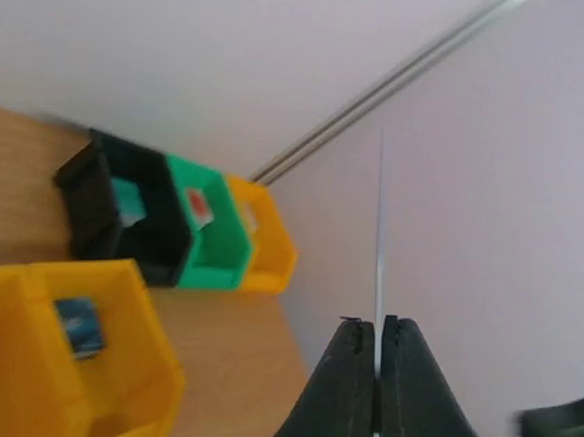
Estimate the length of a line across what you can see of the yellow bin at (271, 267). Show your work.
True span ≈ 18.9 cm
Edge pixels: (258, 184), (270, 292)
Apparent span = √((270 - 258)² + (292 - 184)²) = 109 px
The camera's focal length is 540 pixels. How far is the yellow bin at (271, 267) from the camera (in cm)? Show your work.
Distance = focal length × true span / apparent span = 540 × 18.9 / 109 = 93.6 cm
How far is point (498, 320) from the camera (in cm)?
80.1
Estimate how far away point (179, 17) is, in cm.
66.3
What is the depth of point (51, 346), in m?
0.43
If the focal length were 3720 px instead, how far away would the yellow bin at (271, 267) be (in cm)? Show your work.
Distance = focal length × true span / apparent span = 3720 × 18.9 / 109 = 645.0 cm
